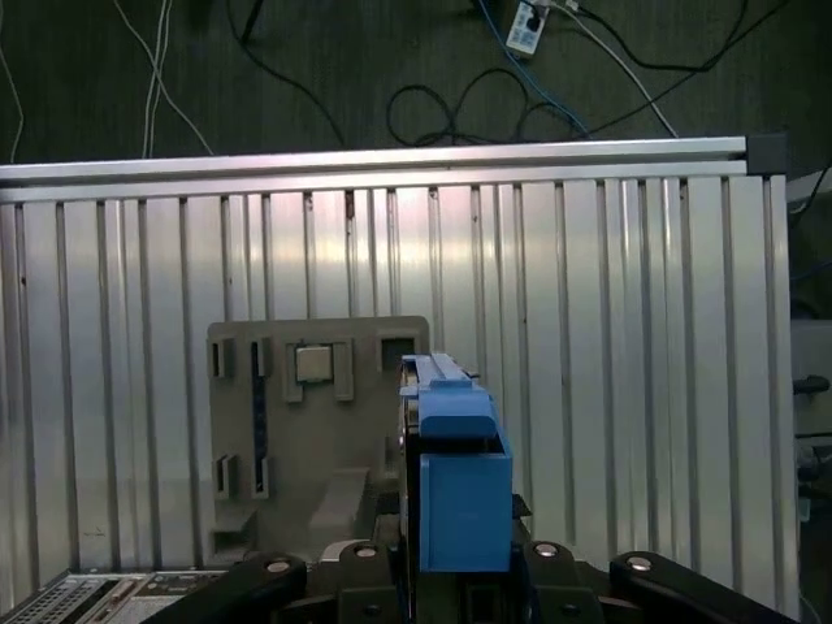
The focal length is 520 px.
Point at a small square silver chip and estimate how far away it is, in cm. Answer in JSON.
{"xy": [313, 365], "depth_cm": 47.5}
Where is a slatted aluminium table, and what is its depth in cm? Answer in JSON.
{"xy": [624, 326], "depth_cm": 49.2}
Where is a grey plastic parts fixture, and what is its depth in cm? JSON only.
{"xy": [306, 443], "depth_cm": 48.4}
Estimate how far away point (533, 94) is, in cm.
133.8
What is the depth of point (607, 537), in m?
0.492
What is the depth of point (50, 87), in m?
1.347
